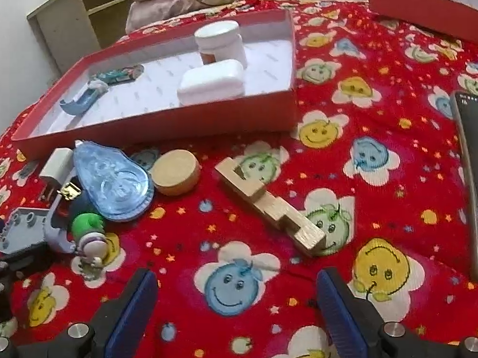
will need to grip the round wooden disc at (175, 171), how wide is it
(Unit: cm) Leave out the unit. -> 3.0
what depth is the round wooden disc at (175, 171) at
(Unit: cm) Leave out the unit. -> 17.7
